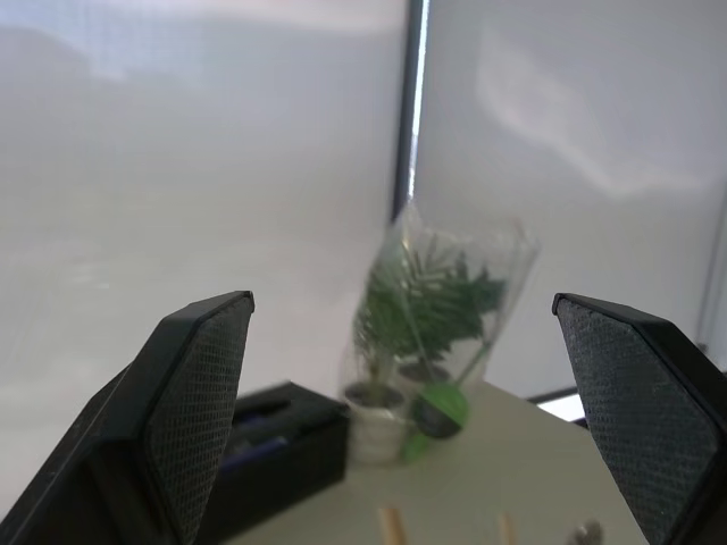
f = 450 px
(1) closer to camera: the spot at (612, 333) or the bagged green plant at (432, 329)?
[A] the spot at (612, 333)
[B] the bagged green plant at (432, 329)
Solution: [A]
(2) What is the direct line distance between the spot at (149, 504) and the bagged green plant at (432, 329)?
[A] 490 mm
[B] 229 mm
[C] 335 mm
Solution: [A]
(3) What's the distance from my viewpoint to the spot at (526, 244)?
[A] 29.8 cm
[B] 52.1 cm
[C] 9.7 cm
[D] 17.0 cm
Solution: [B]
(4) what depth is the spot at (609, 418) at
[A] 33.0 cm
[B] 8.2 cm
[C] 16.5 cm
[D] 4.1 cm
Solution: [B]
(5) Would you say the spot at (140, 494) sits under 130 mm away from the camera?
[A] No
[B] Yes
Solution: [B]
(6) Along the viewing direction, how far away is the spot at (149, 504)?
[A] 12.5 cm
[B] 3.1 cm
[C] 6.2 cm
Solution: [C]
